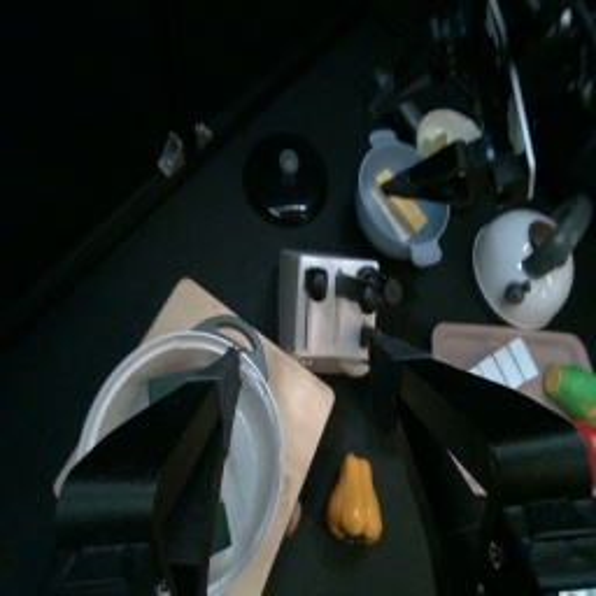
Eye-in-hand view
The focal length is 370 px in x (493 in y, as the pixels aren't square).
Which is the more faraway one, pixel (89, 394) or the desk @ (229, 238)?
Answer: the desk @ (229, 238)
Which is the more faraway one, pixel (150, 159) or pixel (59, 434)?
Answer: pixel (150, 159)
Which is the more faraway one, pixel (94, 275) or pixel (289, 194)?
Answer: pixel (289, 194)
Which is the more faraway one, pixel (71, 341) or pixel (348, 352)?
Answer: pixel (71, 341)
Measure how far pixel (89, 394) and the desk @ (229, 238) are from each other. Give it in centimeters.
Answer: roughly 20.1 cm
